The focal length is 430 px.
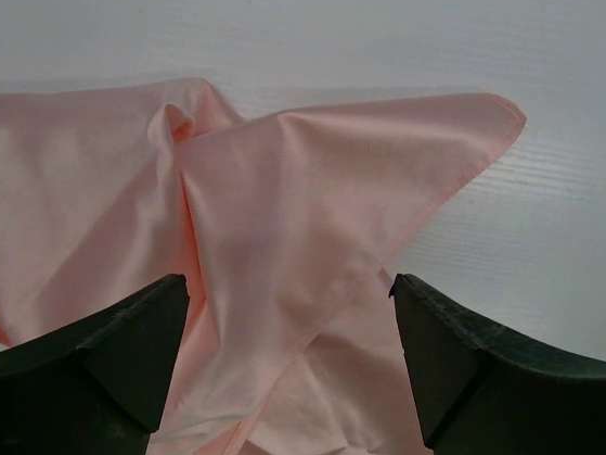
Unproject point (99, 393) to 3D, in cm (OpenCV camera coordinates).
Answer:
(-4.6, 3.7, 9.4)

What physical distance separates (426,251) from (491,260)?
0.134 feet

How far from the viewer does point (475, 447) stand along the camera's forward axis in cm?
8.9

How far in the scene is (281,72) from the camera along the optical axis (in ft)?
0.801

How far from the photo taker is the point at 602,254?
25.8 cm

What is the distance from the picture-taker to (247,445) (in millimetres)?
275

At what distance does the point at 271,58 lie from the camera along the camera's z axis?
0.243 metres

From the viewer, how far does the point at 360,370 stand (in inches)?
10.53

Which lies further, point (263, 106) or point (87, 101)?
point (263, 106)

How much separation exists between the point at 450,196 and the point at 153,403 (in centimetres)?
19.7

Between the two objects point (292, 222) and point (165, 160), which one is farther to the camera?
point (292, 222)

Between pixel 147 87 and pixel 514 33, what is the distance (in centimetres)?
20.9

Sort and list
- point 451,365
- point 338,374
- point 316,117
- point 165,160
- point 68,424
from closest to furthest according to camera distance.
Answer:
1. point 68,424
2. point 451,365
3. point 165,160
4. point 316,117
5. point 338,374

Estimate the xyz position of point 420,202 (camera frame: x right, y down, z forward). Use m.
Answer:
(0.070, -0.015, 0.254)

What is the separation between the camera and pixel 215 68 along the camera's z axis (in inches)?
9.61

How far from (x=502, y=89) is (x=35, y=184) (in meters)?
0.258

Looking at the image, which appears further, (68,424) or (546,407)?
(68,424)

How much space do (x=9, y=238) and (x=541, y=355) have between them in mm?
236

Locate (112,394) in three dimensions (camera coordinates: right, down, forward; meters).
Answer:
(-0.046, 0.040, 0.100)

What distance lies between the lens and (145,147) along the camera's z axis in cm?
20.7

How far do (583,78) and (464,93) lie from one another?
70 mm

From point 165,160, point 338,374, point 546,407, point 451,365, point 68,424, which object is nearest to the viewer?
point 546,407

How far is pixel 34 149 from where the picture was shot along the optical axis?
20.8 cm
